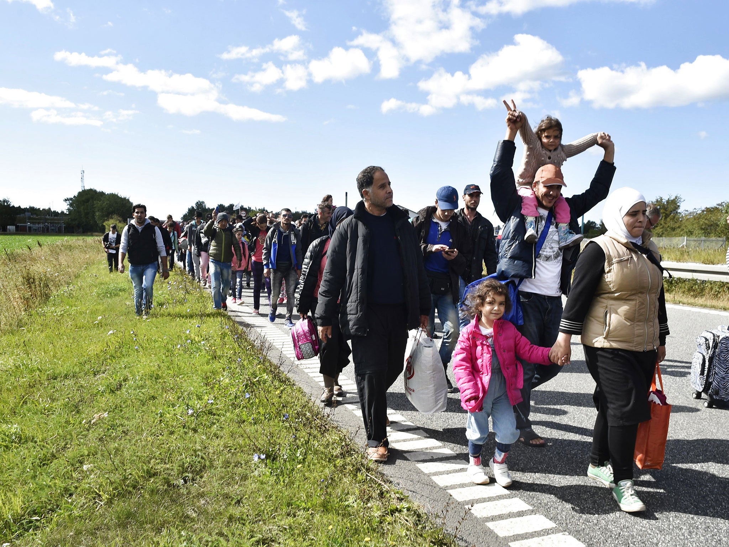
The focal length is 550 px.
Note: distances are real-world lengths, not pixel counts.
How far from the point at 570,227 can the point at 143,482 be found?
3.65 m

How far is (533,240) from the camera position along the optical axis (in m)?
4.14

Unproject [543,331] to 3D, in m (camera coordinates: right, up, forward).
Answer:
(1.42, -0.46, 4.37)

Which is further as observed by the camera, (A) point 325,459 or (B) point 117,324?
(B) point 117,324

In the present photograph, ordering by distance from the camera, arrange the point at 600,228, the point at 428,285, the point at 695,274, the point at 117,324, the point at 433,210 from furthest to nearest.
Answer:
1. the point at 600,228
2. the point at 695,274
3. the point at 117,324
4. the point at 433,210
5. the point at 428,285

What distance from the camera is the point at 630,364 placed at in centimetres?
344

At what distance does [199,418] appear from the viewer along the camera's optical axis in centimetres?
492

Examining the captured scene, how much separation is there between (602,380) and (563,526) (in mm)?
930

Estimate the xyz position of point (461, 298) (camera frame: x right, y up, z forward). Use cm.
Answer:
(118, -31, 674)

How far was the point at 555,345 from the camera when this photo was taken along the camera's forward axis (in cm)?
369

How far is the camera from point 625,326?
3422 millimetres

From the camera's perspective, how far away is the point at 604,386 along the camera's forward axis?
3.52 meters

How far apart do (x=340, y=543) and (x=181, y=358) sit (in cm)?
479

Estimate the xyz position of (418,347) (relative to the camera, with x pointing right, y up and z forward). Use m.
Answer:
(0.44, -0.60, 4.52)

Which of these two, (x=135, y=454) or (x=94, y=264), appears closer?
(x=135, y=454)

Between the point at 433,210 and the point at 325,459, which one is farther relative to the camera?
the point at 433,210

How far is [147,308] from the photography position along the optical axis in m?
10.7

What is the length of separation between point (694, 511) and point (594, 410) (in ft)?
7.03

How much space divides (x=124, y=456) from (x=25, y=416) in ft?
5.66

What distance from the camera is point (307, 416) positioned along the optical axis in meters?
4.92

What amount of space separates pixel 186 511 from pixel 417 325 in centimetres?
214

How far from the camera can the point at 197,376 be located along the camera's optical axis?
6262 millimetres

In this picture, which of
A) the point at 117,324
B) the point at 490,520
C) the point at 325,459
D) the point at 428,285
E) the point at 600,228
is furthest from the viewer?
the point at 600,228
